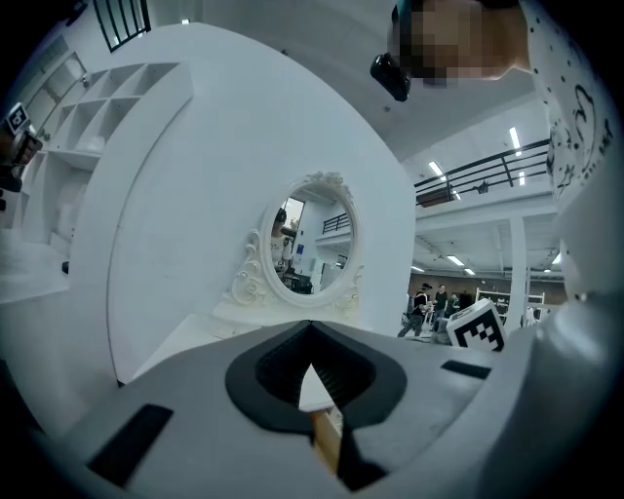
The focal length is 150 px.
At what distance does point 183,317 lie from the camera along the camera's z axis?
49.8 cm

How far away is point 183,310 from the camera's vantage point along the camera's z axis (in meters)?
0.503

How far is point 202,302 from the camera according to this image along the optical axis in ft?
1.768

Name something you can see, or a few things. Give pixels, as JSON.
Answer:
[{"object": "mirror", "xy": [315, 238]}]

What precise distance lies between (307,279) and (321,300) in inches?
4.96

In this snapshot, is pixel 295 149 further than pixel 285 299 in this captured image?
Yes

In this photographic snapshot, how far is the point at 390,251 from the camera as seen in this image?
95.5cm

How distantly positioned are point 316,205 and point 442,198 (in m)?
3.574

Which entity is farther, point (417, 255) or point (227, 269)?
point (417, 255)

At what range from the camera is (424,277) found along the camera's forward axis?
4.680 m

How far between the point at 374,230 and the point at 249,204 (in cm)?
74.7

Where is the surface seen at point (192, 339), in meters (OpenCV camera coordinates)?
(-0.384, 0.291, 0.357)

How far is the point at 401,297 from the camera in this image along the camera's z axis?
1004mm

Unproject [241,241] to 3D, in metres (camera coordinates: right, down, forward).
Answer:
(-0.309, -0.039, 0.617)

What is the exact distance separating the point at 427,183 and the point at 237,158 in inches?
172.67

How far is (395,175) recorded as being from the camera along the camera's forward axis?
105.0cm

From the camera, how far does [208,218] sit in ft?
1.851

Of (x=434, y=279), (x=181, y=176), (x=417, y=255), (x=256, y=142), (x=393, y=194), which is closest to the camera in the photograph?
(x=181, y=176)
